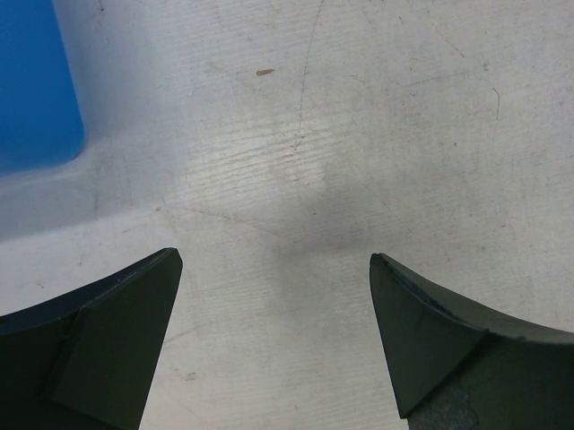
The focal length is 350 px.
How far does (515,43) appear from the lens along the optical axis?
22.8 centimetres

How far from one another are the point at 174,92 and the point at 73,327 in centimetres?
20.6

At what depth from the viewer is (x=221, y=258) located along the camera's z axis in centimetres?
25.7

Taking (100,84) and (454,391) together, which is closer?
(454,391)

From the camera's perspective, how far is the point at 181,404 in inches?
10.74

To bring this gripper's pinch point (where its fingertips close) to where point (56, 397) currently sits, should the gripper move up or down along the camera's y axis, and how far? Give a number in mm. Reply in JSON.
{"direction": "down", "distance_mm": 20}

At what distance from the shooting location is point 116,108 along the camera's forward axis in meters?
0.25

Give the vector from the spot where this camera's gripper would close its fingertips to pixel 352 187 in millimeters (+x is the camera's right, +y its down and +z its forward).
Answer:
(51, -39, 96)

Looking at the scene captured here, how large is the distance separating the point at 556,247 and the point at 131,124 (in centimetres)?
31.0

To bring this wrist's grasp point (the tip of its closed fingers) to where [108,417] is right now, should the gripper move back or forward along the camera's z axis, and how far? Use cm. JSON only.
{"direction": "back", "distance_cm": 5.7}

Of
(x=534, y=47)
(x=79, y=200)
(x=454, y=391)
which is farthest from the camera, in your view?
(x=79, y=200)

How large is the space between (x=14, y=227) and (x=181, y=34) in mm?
192

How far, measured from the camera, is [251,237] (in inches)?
10.01

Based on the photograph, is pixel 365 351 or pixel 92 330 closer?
pixel 92 330

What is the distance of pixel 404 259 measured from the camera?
9.77 inches

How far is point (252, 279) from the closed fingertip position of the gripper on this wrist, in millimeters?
113

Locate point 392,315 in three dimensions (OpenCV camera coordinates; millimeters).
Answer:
(36, 32, 117)

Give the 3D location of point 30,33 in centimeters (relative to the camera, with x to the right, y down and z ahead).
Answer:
(-17.1, -12.5, 23.5)

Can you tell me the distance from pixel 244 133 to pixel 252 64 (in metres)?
0.05

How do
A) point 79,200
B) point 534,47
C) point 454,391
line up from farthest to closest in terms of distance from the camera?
point 79,200 > point 534,47 > point 454,391

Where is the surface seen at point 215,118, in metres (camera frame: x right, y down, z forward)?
(-0.049, -0.070, 0.247)

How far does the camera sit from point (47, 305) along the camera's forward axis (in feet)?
0.29

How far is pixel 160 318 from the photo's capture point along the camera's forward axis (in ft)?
0.42

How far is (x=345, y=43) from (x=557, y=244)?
0.20m

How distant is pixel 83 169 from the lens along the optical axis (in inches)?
10.14

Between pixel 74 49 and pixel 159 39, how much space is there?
2.44 inches
